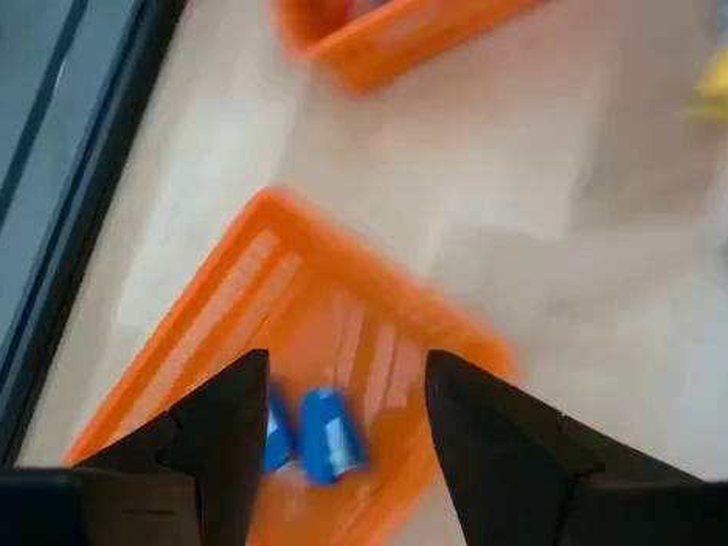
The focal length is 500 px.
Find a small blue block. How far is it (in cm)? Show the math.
Pixel: (334, 456)
Edge pixels: (306, 397), (342, 474)
Size in the image = √((342 − 306)² + (474 − 397)²) = 85 px
Actual size ≈ 3.4 cm
Distance = focal length × actual size / size in the image = 500 × 3.4 / 85 = 20.0 cm
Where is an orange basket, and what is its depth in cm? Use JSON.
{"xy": [292, 293], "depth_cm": 24.1}
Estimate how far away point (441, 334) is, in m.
0.186
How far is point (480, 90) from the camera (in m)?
0.235
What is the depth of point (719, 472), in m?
0.176
